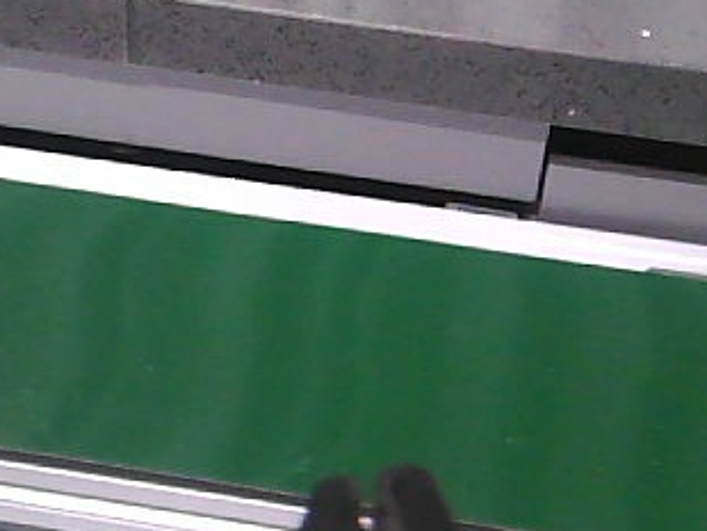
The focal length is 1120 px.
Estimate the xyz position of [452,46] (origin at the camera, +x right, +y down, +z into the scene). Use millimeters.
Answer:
(49, -108, 550)

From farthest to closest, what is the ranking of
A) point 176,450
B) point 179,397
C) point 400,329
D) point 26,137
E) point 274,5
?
point 26,137 → point 274,5 → point 400,329 → point 179,397 → point 176,450

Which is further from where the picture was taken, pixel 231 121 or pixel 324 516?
pixel 231 121

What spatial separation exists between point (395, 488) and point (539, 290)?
284 mm

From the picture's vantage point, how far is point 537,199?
1.973 ft

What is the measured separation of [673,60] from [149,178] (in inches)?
10.81

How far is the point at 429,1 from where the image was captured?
1.978 ft

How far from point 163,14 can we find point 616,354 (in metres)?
0.32

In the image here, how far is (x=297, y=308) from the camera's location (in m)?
0.36

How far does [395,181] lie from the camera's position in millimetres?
603

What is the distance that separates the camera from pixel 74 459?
288 mm

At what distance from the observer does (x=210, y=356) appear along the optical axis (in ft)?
1.09

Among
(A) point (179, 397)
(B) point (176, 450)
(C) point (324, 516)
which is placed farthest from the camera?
(A) point (179, 397)

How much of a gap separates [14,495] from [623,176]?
387 mm

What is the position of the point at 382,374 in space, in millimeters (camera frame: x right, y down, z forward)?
(8, 33, 333)

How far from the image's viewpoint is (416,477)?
0.357 ft

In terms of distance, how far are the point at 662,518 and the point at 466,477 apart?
5.0cm

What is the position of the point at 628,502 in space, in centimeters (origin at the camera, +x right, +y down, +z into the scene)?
(7.1, 6.1, 29.1)

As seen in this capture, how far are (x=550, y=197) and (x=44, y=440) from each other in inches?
14.45

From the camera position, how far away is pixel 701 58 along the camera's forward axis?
21.93 inches

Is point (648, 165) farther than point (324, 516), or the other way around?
point (648, 165)

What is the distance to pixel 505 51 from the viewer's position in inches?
21.56
